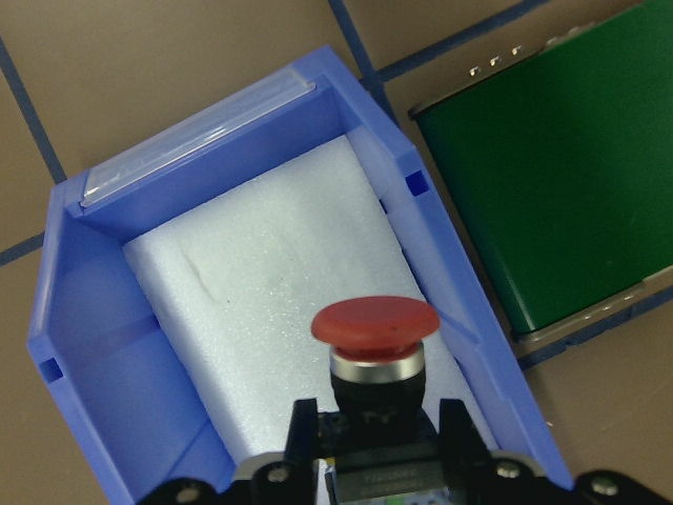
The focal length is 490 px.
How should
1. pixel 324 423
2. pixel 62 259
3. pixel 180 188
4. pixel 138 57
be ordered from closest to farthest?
1. pixel 324 423
2. pixel 62 259
3. pixel 180 188
4. pixel 138 57

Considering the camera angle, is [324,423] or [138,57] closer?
[324,423]

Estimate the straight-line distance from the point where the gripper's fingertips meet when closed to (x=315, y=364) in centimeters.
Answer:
18.1

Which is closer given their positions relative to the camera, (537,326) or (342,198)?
(537,326)

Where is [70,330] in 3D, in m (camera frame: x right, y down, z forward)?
(-0.144, 0.042, 0.259)

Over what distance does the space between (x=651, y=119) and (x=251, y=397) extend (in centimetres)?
31.2

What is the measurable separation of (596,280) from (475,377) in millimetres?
96

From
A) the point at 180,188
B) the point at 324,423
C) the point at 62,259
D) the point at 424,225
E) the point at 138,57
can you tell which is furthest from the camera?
the point at 138,57

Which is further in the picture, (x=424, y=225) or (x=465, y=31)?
(x=465, y=31)

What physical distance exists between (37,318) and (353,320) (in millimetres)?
183

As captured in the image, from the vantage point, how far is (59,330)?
250mm

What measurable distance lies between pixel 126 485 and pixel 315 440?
15.7cm

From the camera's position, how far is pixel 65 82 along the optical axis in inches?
14.10

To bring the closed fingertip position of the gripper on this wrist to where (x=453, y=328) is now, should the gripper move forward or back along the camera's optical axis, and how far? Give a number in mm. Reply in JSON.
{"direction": "forward", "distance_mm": 116}

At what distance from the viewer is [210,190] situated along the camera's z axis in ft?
1.100

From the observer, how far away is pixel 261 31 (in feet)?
1.174

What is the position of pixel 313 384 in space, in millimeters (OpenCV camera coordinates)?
(-19, 92, 339)

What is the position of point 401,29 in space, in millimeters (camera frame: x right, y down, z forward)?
(44, -163, 358)

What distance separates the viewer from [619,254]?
295 millimetres

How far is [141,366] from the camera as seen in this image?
1.004 feet

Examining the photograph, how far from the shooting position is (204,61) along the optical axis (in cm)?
35.8

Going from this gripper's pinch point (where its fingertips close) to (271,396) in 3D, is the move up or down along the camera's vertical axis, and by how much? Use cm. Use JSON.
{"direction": "down", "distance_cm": 4.2}

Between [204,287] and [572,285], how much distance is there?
0.788ft

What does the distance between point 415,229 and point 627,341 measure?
8.77 inches

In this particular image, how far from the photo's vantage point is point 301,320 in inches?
13.33

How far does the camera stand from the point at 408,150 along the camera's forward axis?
23.0cm

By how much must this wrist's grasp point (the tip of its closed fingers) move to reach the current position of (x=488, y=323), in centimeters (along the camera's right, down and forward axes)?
(5.9, -2.4, 7.4)
